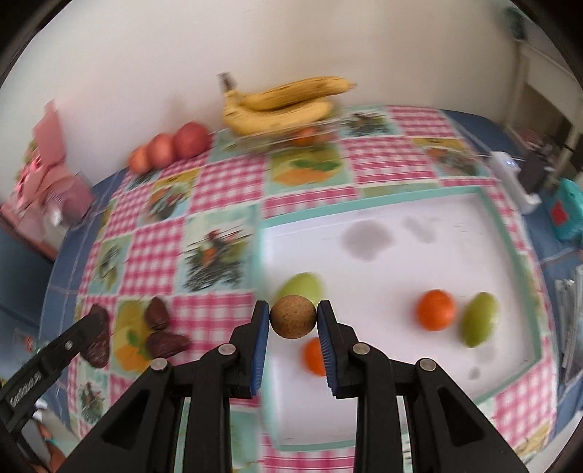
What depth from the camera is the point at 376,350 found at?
0.07 meters

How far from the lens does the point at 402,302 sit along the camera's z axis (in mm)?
196

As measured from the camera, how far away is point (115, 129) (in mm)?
391

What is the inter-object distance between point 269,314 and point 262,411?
13.2 cm

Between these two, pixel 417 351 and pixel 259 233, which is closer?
pixel 417 351

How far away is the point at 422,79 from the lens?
1.011ft

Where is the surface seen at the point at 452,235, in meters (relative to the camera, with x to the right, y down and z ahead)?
(0.192, -0.018, 0.215)

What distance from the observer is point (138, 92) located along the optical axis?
1.070 ft

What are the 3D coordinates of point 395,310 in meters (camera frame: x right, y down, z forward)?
(0.102, 0.059, 0.195)

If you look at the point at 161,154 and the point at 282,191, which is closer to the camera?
the point at 282,191

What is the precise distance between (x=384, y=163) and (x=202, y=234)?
0.906 feet

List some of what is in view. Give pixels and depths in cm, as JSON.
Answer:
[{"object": "checked desk", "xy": [226, 182], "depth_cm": 32.8}, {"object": "white tray", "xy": [401, 262], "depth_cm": 21.6}, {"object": "small round brown fruit", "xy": [293, 316], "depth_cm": 11.3}]

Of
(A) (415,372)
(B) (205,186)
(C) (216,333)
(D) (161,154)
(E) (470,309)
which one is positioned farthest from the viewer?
(D) (161,154)

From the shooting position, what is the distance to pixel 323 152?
1.061 feet

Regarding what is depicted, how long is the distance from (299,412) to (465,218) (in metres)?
0.29

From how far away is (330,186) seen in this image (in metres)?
0.28

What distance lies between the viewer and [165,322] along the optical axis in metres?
0.22

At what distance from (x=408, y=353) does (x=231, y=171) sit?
1.147 ft
